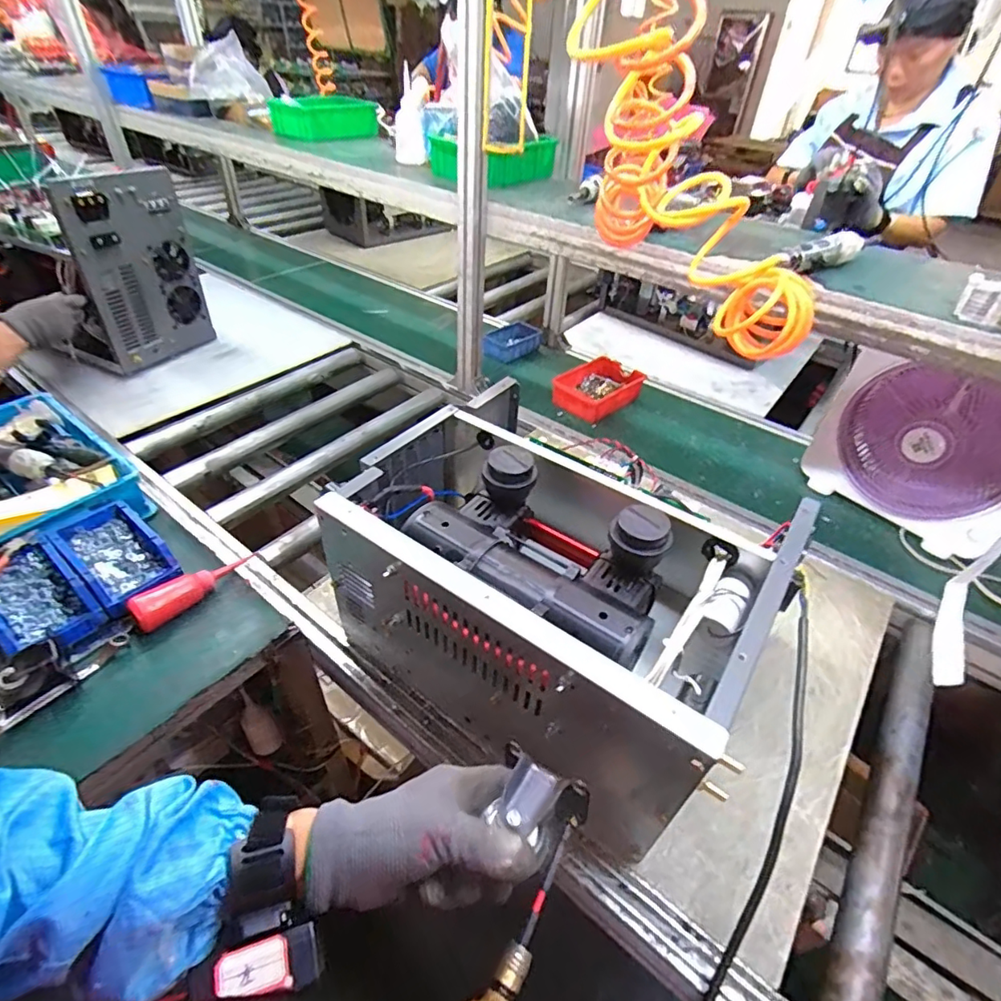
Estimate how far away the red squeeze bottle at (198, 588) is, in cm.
76.1
